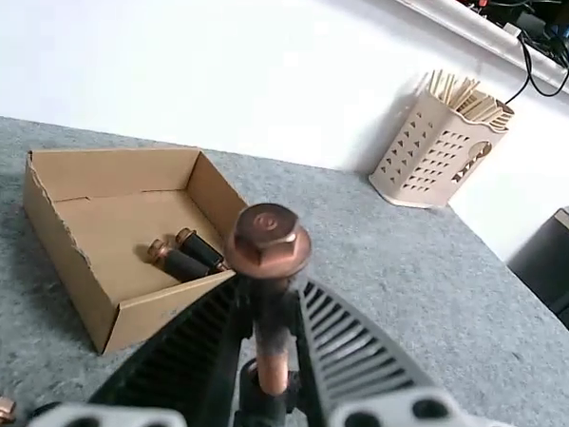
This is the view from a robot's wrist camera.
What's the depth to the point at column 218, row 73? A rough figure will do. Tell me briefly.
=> Roughly 47 centimetres.
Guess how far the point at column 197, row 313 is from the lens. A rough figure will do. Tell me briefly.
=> About 11 centimetres.
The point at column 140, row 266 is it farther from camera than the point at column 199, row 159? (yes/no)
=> No
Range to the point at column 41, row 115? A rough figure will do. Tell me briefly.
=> 42 centimetres from the camera.
